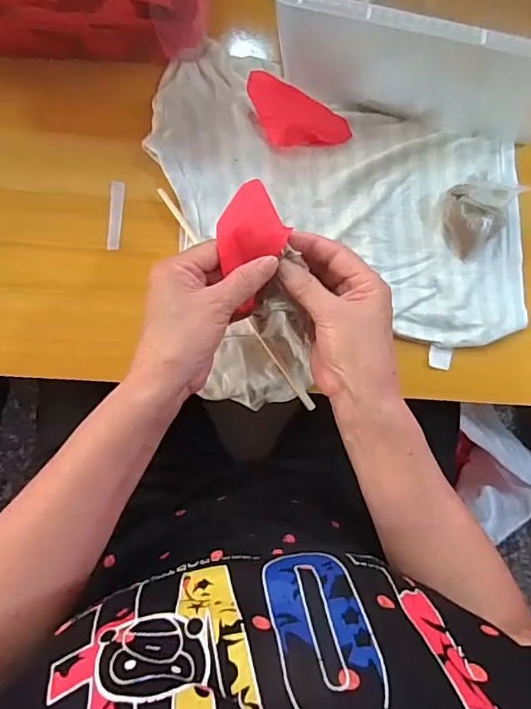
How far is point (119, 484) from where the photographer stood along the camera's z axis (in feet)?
1.111

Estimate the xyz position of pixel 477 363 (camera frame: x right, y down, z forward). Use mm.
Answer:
(193, 7, 445)

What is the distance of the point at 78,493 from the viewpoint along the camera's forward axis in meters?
0.321

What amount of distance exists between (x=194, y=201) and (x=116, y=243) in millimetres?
77

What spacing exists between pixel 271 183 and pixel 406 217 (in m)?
0.126

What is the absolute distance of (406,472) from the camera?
1.142 feet

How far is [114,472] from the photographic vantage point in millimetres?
330

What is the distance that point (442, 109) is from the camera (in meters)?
0.447

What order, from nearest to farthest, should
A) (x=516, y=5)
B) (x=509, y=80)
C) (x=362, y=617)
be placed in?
(x=362, y=617)
(x=509, y=80)
(x=516, y=5)

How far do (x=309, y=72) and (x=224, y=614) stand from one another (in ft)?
1.401

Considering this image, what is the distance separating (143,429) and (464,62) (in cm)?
40.7

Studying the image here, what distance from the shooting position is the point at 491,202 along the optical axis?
0.426 m

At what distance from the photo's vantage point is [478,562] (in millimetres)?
351

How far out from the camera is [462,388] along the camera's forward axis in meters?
0.445

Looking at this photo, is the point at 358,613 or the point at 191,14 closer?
the point at 358,613

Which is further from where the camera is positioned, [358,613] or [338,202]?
[338,202]

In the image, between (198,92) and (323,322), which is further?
(198,92)

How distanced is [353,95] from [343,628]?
42.1cm

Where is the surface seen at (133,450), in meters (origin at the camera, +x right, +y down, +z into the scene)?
(-0.085, 0.062, 0.331)

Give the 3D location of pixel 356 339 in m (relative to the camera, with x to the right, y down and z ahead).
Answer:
(0.062, -0.010, 0.334)

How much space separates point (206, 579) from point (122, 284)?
0.255 m

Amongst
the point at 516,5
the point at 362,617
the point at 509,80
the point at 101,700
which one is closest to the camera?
the point at 101,700

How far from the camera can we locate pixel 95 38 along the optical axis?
16.26 inches
